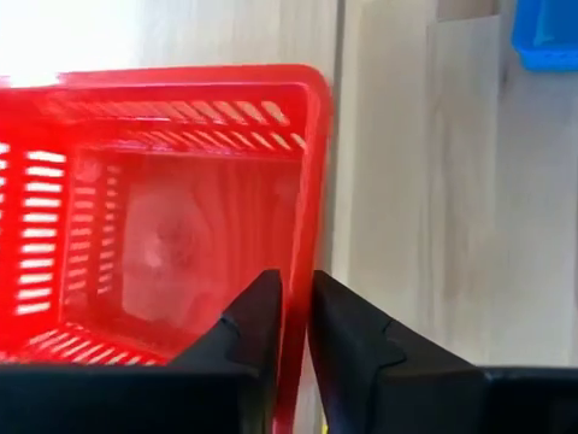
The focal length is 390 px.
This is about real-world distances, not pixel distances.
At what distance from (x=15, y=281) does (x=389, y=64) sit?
0.883ft

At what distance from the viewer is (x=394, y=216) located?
281mm

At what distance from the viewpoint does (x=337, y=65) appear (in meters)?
0.30

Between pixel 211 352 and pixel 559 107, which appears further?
pixel 559 107

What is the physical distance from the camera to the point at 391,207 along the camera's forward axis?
28.1cm

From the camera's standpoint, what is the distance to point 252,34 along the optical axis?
1.062 ft

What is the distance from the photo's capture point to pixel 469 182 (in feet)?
0.87

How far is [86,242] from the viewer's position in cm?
18.8

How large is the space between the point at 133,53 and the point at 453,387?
404 mm

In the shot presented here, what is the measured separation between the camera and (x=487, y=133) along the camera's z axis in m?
0.26

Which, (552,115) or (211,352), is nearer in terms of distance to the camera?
(211,352)

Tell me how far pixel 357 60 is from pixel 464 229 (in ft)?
0.47

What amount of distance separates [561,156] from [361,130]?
125mm

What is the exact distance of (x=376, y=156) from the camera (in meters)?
0.29

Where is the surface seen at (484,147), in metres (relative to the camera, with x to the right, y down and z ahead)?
(0.128, -0.045, 0.264)

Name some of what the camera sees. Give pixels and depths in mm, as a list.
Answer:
- shelf [394, 181]: 282 mm

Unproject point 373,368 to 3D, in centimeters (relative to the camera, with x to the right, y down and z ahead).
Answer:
(1.3, 2.3, 6.0)

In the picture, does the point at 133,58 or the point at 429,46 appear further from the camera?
the point at 133,58
